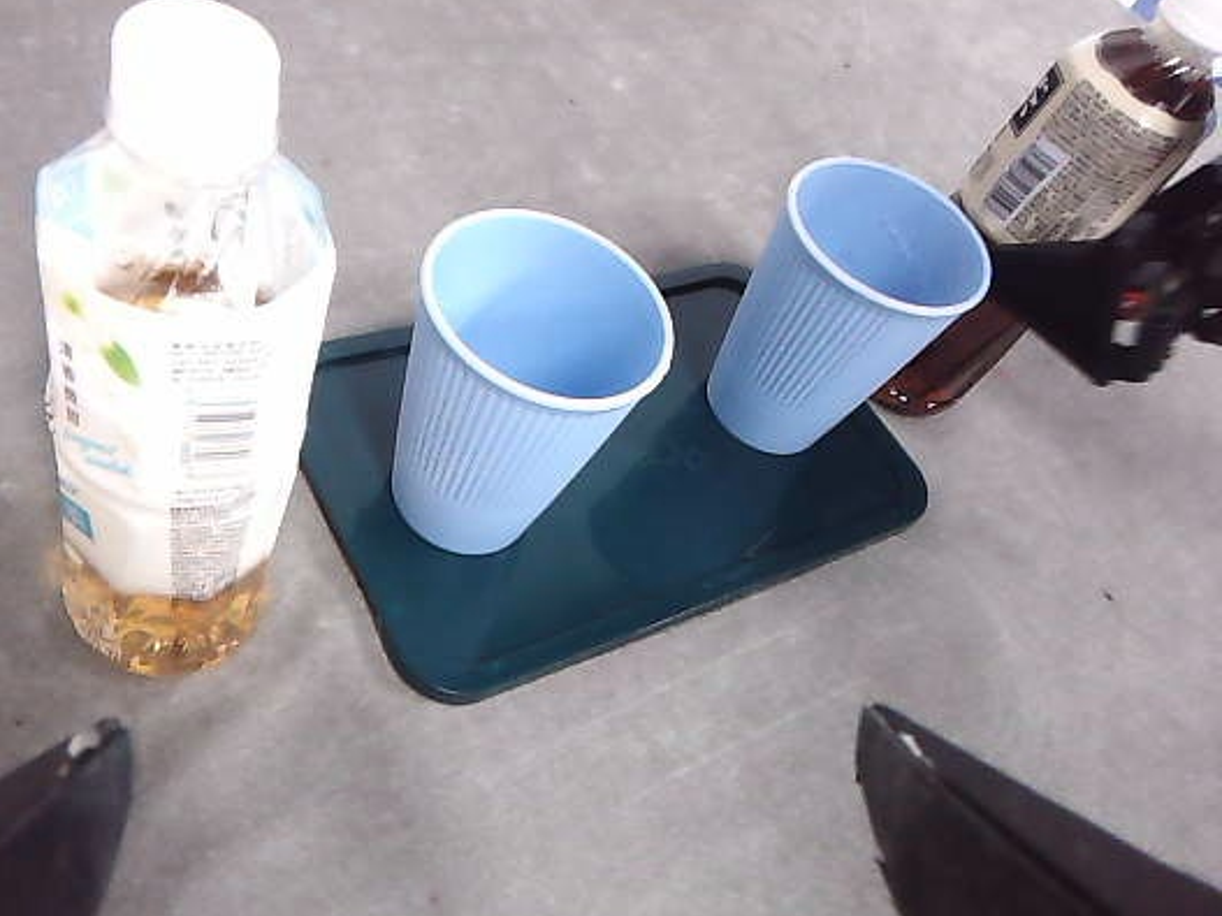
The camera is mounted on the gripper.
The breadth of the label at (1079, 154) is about 2 inches.
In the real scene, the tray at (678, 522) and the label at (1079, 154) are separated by 8 inches, point to point.
